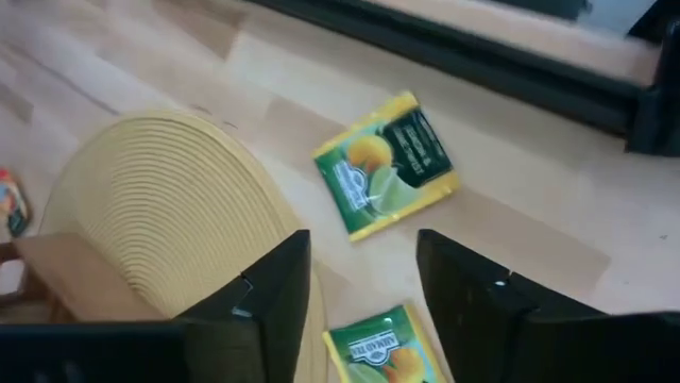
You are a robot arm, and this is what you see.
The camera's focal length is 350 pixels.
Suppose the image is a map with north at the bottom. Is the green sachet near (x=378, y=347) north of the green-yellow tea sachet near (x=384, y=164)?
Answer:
yes
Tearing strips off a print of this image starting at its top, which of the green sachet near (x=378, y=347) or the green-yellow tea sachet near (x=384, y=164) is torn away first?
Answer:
the green-yellow tea sachet
